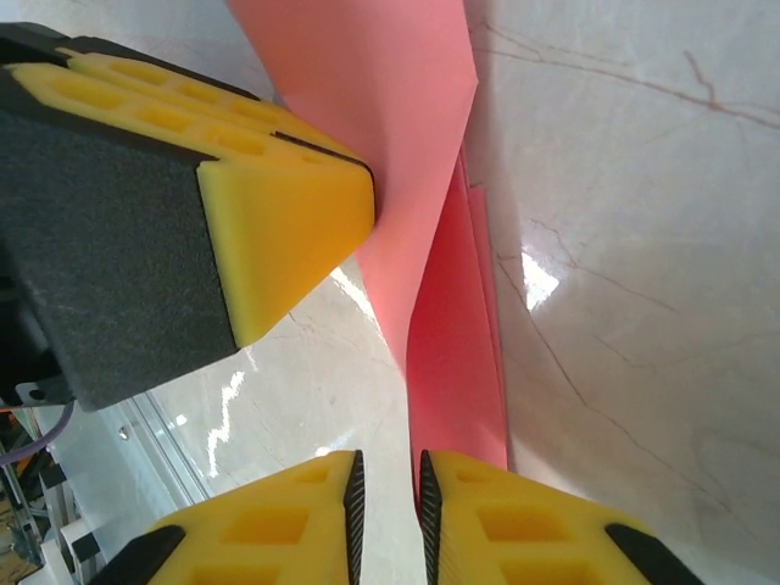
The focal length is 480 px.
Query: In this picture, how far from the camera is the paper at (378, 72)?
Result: ~9.6 cm
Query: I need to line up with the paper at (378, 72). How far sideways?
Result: Left: 0.3 cm
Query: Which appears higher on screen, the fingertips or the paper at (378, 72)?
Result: The paper at (378, 72)
